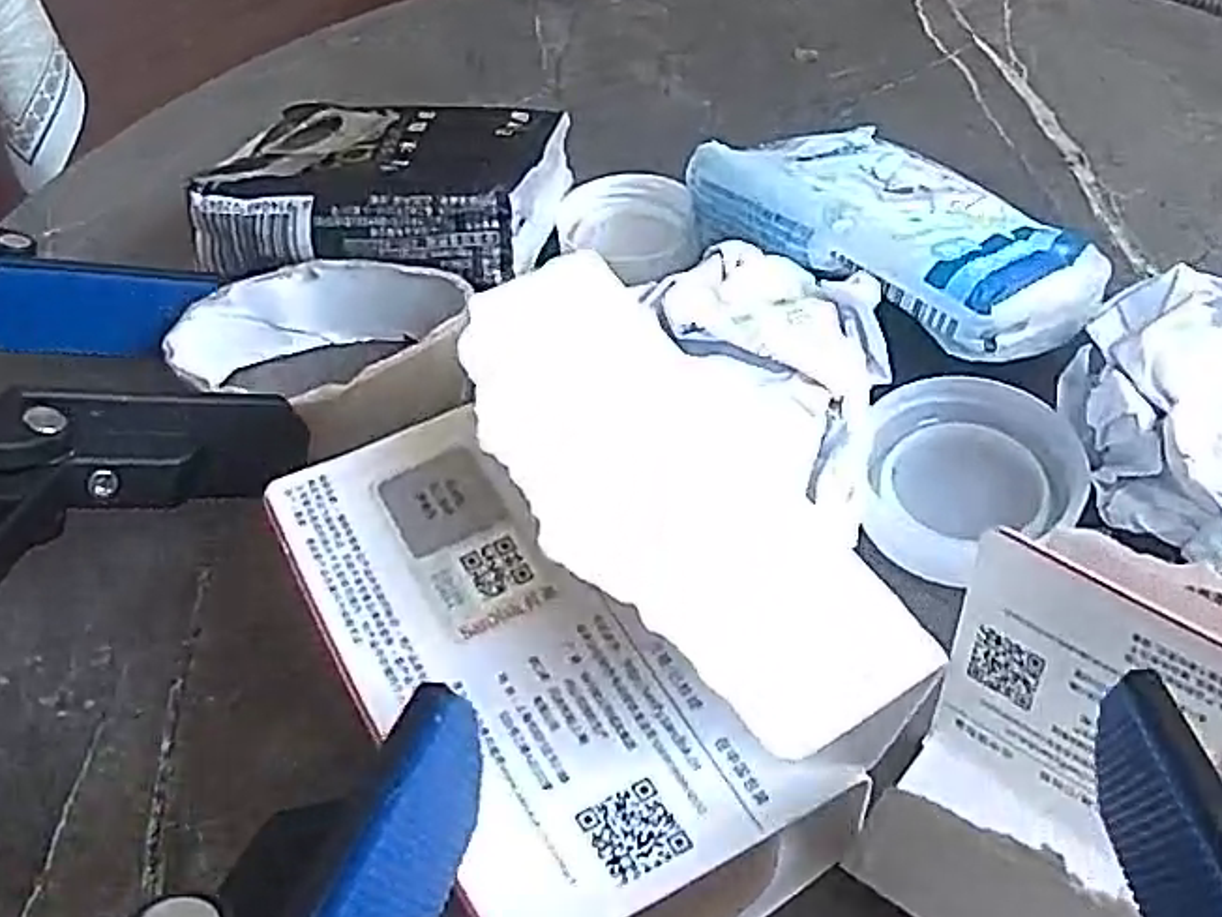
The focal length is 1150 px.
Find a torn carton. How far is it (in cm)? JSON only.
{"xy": [750, 702], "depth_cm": 11.0}
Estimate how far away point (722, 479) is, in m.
0.13
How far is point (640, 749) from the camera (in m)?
0.13
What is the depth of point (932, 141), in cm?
28.4
